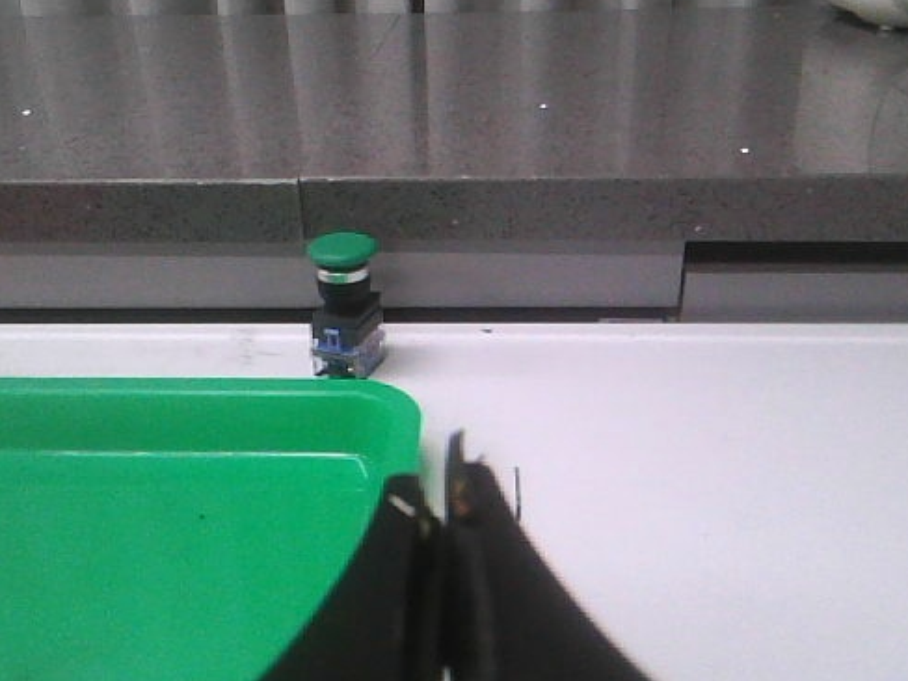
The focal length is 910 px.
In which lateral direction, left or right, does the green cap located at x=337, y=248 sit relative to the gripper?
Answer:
left
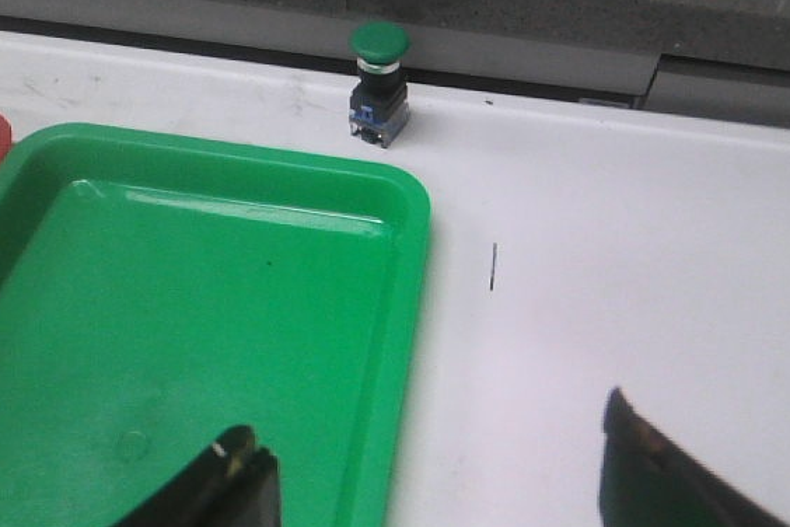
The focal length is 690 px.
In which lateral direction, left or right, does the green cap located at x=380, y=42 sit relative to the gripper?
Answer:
left
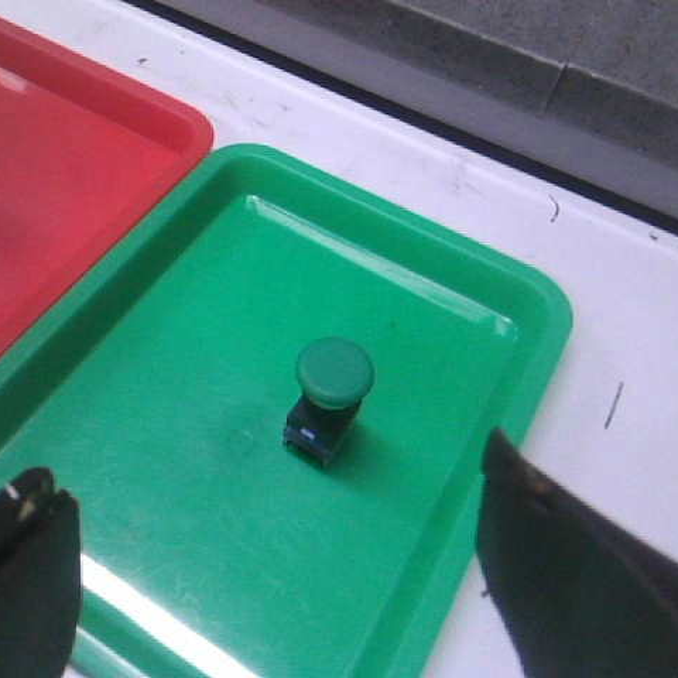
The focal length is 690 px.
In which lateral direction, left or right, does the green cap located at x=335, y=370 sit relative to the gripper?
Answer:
right
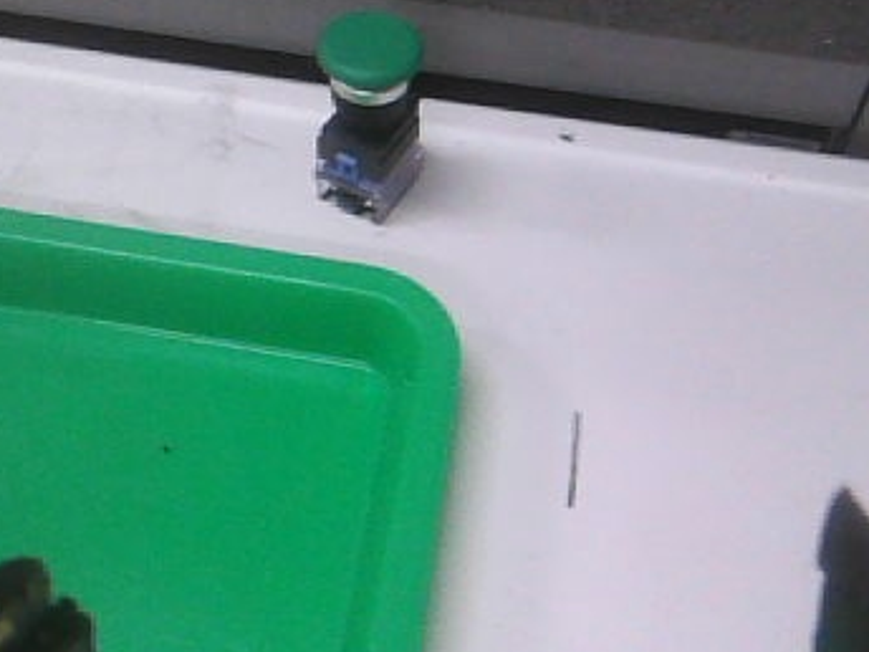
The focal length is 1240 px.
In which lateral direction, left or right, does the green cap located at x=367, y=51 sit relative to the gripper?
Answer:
left
